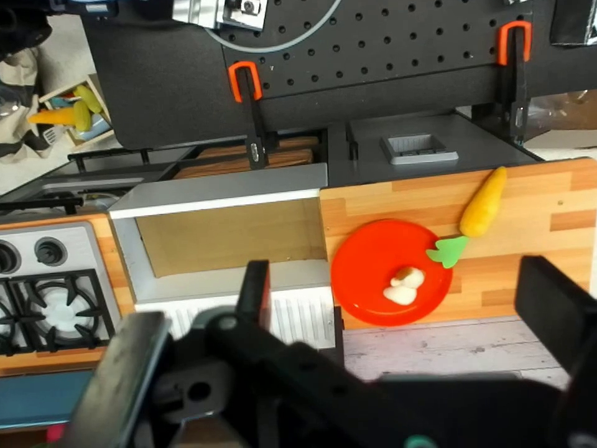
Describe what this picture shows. A robot gripper's view looks down on a toy kitchen with a stove, an open compartment, and a wooden counter holding a red plate and a toy carrot with a green top.
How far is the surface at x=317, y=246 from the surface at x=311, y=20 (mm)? Just about 422 millimetres.
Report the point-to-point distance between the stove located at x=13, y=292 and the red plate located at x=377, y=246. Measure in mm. It's about 603 millimetres.
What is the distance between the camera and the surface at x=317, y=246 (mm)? Approximately 805 millimetres.
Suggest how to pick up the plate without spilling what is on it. Grip it by the rim and keep it level while lifting slowly.
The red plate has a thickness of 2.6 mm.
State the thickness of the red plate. The red plate is 2.6 mm thick.
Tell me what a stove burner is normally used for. It is normally used for heating pots and pans to cook food.
